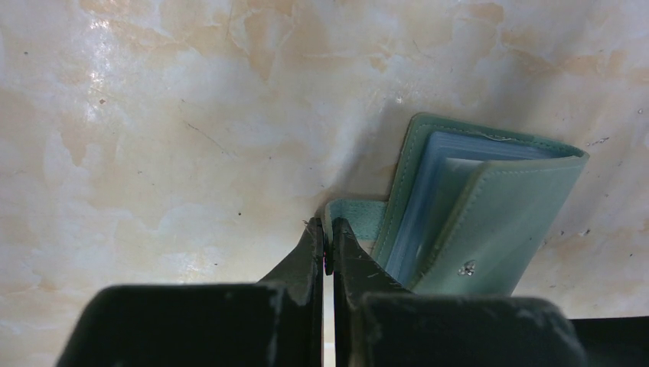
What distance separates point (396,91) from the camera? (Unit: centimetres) 13.1
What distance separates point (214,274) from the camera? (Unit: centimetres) 15.6
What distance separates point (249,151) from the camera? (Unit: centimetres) 13.3
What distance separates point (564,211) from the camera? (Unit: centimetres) 17.2
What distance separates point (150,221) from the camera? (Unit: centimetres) 14.0
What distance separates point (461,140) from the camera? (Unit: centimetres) 13.8
